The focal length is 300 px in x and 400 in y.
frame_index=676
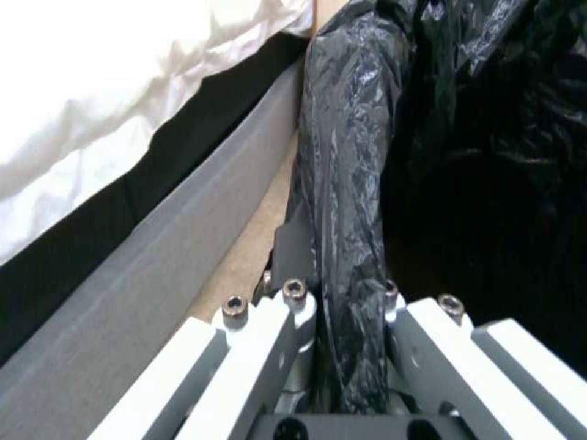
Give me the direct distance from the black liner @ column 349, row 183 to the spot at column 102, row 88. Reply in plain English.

Just about 29.9 cm.

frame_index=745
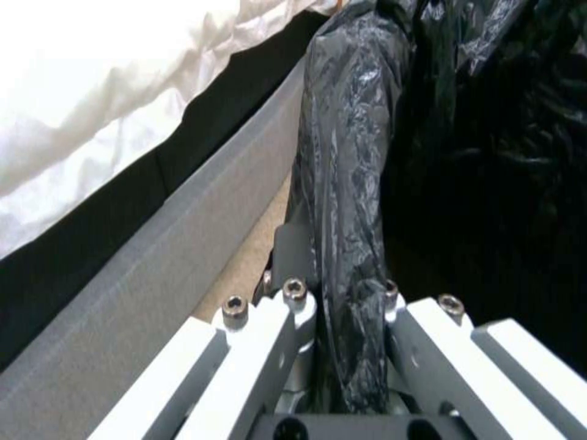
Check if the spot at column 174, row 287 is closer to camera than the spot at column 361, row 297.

no

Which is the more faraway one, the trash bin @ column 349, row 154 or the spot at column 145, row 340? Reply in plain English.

The spot at column 145, row 340 is more distant.

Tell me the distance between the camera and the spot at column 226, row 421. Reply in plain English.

Estimated at 6.0 cm.

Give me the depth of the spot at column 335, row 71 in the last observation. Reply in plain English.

Roughly 11.5 cm from the viewpoint.

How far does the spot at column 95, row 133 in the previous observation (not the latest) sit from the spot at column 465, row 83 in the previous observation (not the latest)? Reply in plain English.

I'd say 32.9 cm.

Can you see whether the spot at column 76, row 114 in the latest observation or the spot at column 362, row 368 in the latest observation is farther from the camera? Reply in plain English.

The spot at column 76, row 114 in the latest observation is further.

